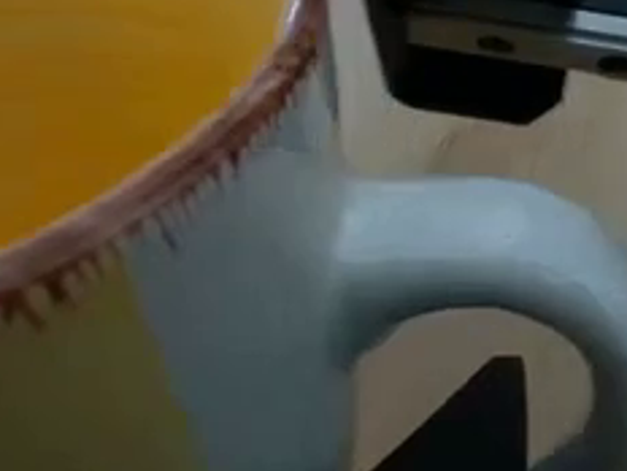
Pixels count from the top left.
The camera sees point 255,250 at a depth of 70 mm.
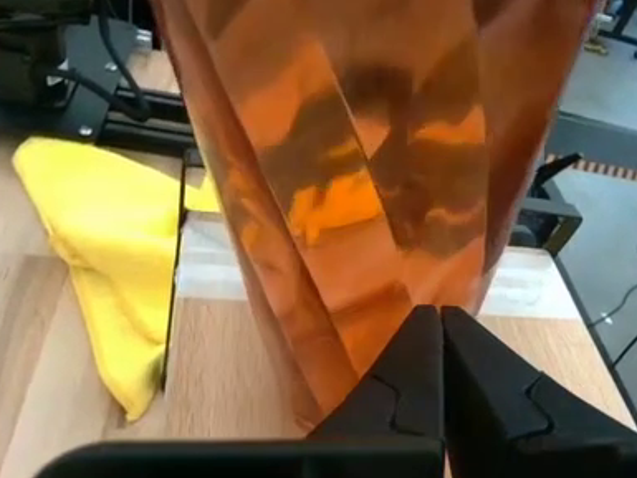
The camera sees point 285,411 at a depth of 194 mm.
